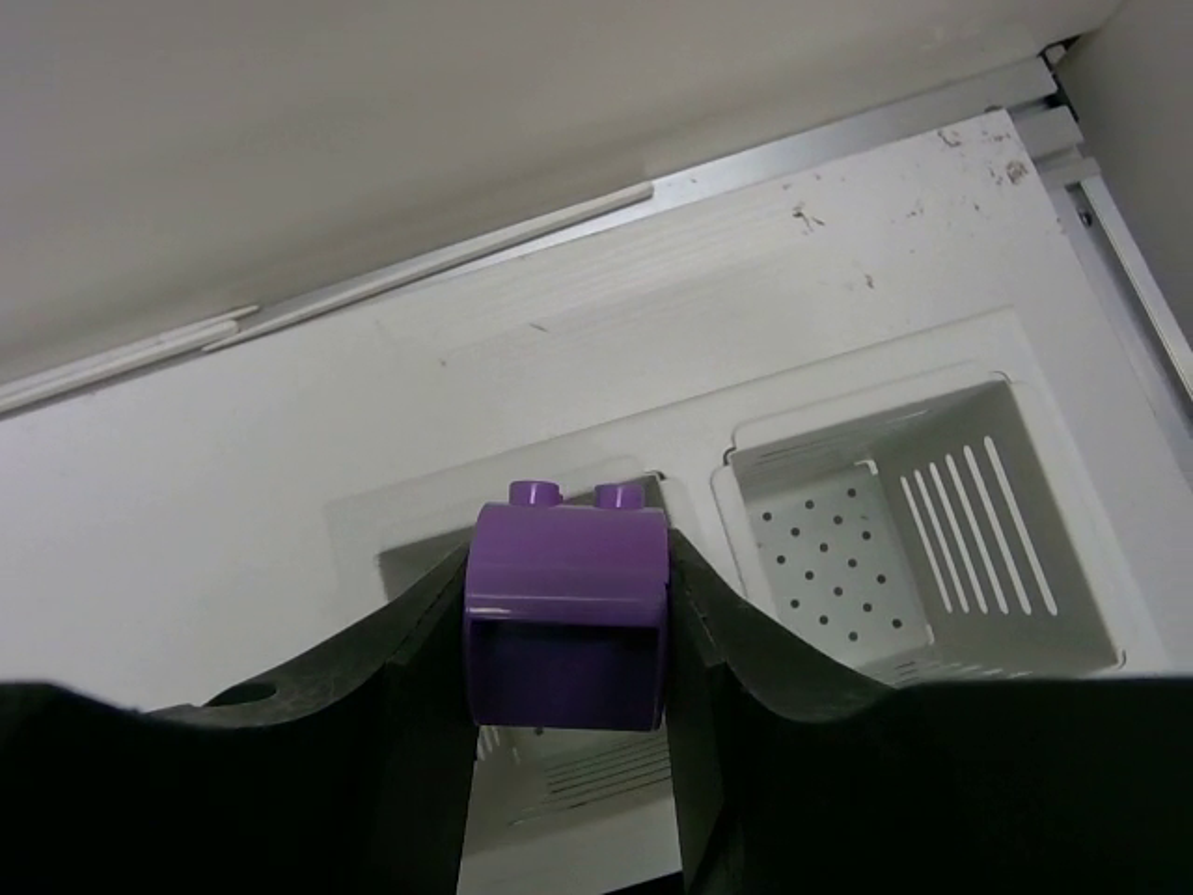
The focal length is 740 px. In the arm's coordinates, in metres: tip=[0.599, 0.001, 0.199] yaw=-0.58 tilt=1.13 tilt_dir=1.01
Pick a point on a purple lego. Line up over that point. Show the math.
Purple lego: at (563, 580)
Spot straight below the gripper: (574, 547)
Gap right in the image ≈ 0.001 m
Gap up in the image ≈ -0.009 m
Image right, in the arm's axes = (cos(yaw), sin(yaw)) = (cos(-0.58), sin(-0.58)) = (0.836, -0.548)
Image up, in the arm's axes = (-sin(yaw), cos(yaw)) = (0.548, 0.836)
Move = gap right * image right + gap up * image up = 0.001 * (0.836, -0.548) + (-0.009) * (0.548, 0.836) = (-0.004, -0.008) m
Target = tip + move = (0.599, 0.001) + (-0.004, -0.008) = (0.595, -0.007) m
Length of the move = sqrt((-0.004)^2 + (-0.008)^2) = 0.009 m
Lined up before the move (within 0.02 m)? 0.009 < 0.02, so yes
